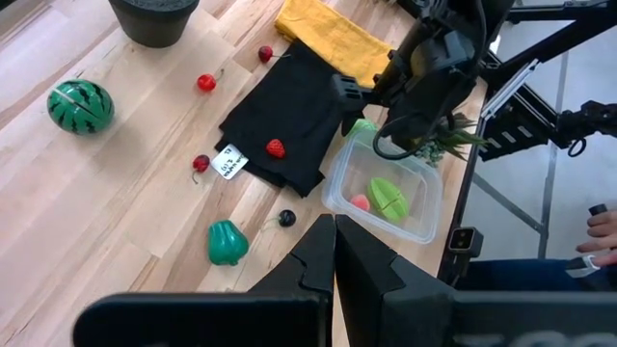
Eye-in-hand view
After rotating the image 180 degrees, does the red berry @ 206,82 appear to the left of the striped green ball?
(a) yes (b) no
(a)
Would cropping away the left half of this picture keep the striped green ball in view?
(a) no (b) yes
(a)
What sign is the red berry's horizontal offset from centre if rightward counts as positive, negative or positive?
(a) negative (b) positive
(a)
In a y-up frame laid over the photo, is the y component of the offset vector from the striped green ball toward the white tag @ 229,160 negative or positive?
(a) negative (b) positive
(a)
